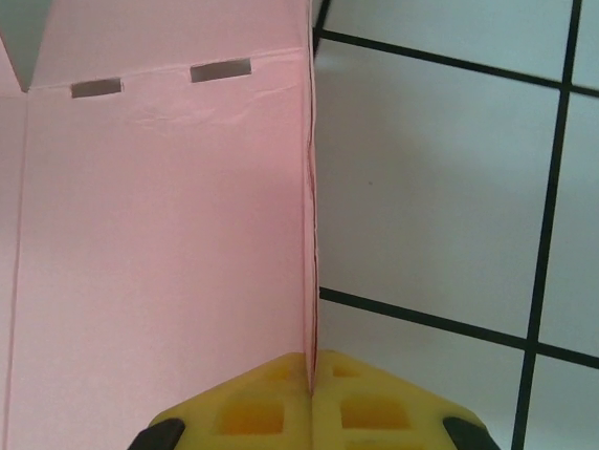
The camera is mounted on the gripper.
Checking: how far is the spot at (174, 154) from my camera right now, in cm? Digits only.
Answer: 12.7
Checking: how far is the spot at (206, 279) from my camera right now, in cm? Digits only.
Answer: 12.0
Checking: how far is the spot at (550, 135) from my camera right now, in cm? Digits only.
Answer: 15.6
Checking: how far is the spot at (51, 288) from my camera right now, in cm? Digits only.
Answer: 12.8
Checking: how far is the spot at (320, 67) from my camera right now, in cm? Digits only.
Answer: 16.3
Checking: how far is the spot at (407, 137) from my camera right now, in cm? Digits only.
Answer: 15.7
